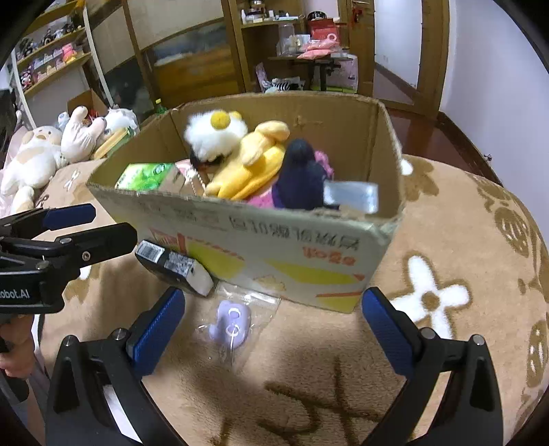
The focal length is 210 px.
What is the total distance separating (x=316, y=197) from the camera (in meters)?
0.09

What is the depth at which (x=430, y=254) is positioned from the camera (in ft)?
0.53

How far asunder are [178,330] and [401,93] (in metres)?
2.04

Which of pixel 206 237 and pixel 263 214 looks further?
pixel 206 237

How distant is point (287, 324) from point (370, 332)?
66mm

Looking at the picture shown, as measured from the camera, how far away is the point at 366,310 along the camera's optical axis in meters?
0.10

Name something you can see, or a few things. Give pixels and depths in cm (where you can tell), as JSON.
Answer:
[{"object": "clear bag", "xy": [230, 322]}, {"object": "black barcoded box", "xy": [171, 264], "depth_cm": 14.8}, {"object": "blanket", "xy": [463, 274]}]

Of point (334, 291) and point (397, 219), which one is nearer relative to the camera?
point (397, 219)

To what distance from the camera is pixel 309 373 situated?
127 mm

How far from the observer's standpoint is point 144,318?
0.237 ft

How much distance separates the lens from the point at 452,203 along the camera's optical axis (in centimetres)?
19.0

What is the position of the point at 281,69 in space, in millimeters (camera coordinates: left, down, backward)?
(-52, -1008, -1072)

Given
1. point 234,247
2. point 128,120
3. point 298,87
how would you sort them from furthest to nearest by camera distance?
1. point 298,87
2. point 128,120
3. point 234,247

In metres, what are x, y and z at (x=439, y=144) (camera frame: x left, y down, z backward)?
(-1.186, -0.597, -1.083)

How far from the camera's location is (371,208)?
71mm

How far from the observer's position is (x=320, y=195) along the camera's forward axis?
8.4 centimetres

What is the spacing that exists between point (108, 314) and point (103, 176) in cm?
15.0

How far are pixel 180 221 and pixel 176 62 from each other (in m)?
1.50
